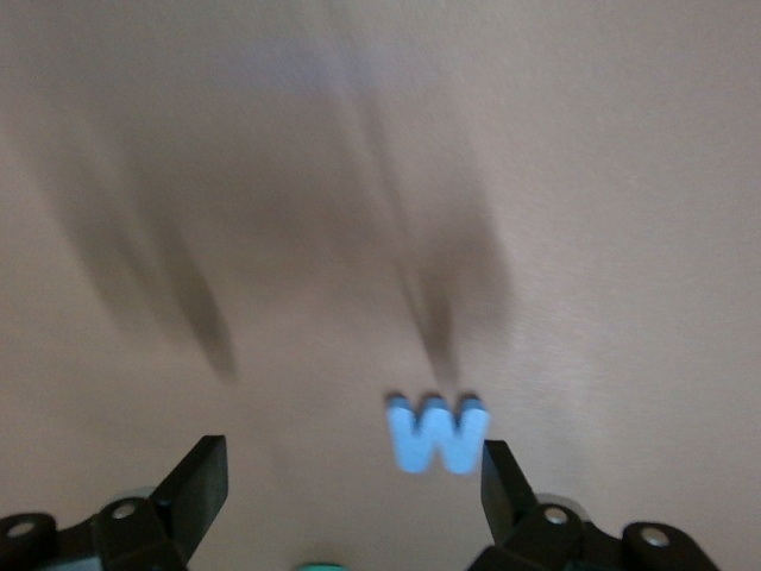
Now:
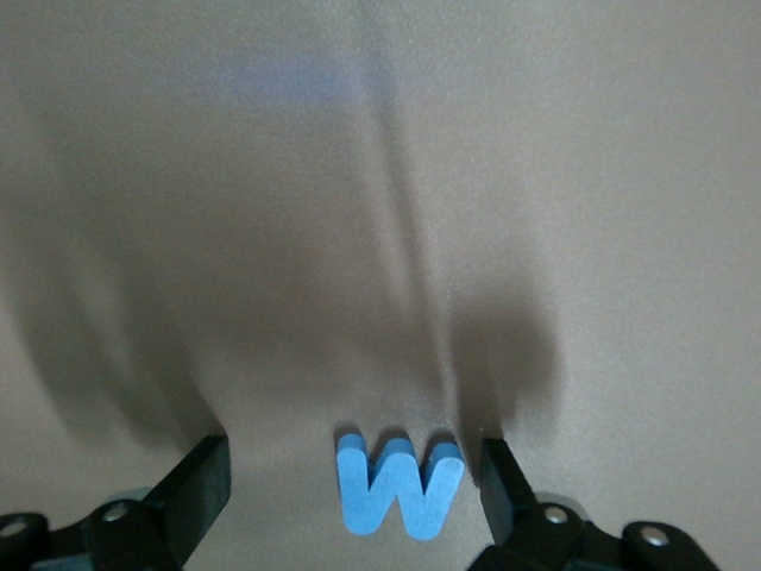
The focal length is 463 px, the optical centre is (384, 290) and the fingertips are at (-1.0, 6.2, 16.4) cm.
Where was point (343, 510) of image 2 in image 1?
[395, 455]
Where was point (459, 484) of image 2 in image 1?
[485, 429]
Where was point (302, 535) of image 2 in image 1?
[367, 476]
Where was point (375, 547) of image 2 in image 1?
[423, 482]
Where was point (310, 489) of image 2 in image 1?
[368, 439]
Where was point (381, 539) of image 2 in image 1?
[427, 475]
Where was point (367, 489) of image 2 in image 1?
[412, 438]
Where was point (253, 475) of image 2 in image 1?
[323, 431]
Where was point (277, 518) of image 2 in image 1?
[345, 462]
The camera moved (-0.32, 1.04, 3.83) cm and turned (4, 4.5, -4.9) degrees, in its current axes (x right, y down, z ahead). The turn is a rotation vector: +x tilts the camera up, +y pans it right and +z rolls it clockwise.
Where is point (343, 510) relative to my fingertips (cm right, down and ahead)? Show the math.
Match in image 1: (395, 455)
Lens distortion: small, but the point shifts too little to triangulate reliably
Depth by eye ≈ 15.0 cm
Right of the camera = (x - centre x) · depth / focal length = (343 - 384) · 15.0 / 463 = -1.3 cm
Down from the camera = (y - centre y) · depth / focal length = (510 - 290) · 15.0 / 463 = 7.1 cm
Offset = (right, down, depth) - fingertips = (-1.3, 7.1, 15.0) - (-1.0, 6.2, 16.4) = (-0.3, 0.9, -1.4) cm
Between the fingers? yes
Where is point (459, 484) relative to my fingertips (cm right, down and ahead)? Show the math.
Match in image 1: (485, 429)
Lens distortion: small
With the camera's turn undone = (485, 429) rotated by (-4, -4.5, 4.9) degrees = (436, 470)
Parallax in x = 436 - 459 = -23 px
Pixels from centre = 436 - 384 = 52 px
Depth = (focal length · move right - pixels from centre · move ahead) / parallax = (463 · (-0.32) - 52 · 3.83) / (-23) = (-148.16 - 199.16) / (-23) = -347.32 / (-23) = 15.1 cm
Right of the camera = (x - centre x) · depth / focal length = (459 - 384) · 15.1 / 463 = 2.4 cm
Down from the camera = (y - centre y) · depth / focal length = (484 - 290) · 15.1 / 463 = 6.3 cm
Offset = (right, down, depth) - fingertips = (2.4, 6.3, 15.1) - (-1.0, 6.2, 16.4) = (3.4, 0.1, -1.3) cm
Between the fingers? maybe
